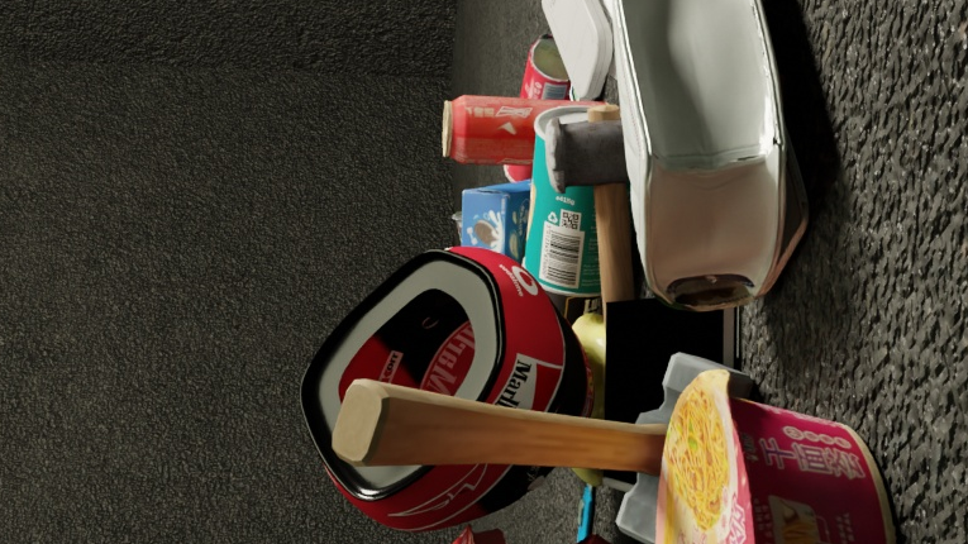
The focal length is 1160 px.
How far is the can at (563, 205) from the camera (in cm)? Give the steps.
Edges: (570, 107), (581, 298)
Real size parallel to the image plane ≈ 17.3 cm
Size in the image = √((581 - 570)² + (298 - 107)²) = 191 px
Depth = focal length × real size / size in the image = 1160 × 17.3 / 191 = 105.1 cm
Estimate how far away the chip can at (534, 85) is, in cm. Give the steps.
Edges: (549, 34), (518, 181)
Real size parallel to the image plane ≈ 18.3 cm
Size in the image = √((549 - 518)² + (181 - 34)²) = 150 px
Depth = focal length × real size / size in the image = 1160 × 18.3 / 150 = 141.5 cm
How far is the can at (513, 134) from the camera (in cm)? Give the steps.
Edges: (449, 100), (599, 106)
Real size parallel to the image plane ≈ 14.8 cm
Size in the image = √((599 - 449)² + (106 - 100)²) = 150 px
Depth = focal length × real size / size in the image = 1160 × 14.8 / 150 = 114.5 cm
